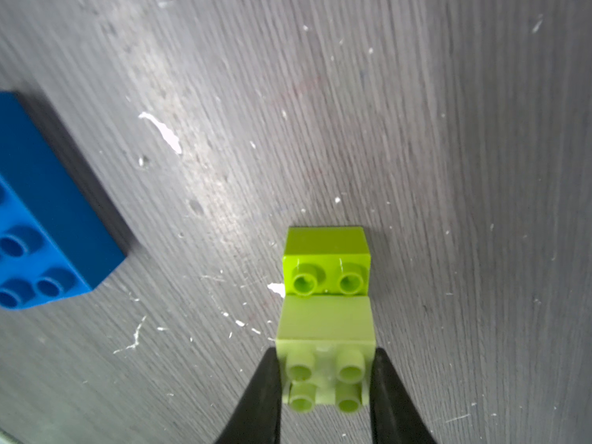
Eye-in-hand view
| width across the brighter lime square studded brick at (326,253) | 1.2 inches |
| required jaw opening for the green brick at (326,343) | 1.2 inches |
| depth reading for the brighter lime square studded brick at (326,253) | 3.7 inches |
| the green brick at (326,343) range from camera | 3.2 inches |
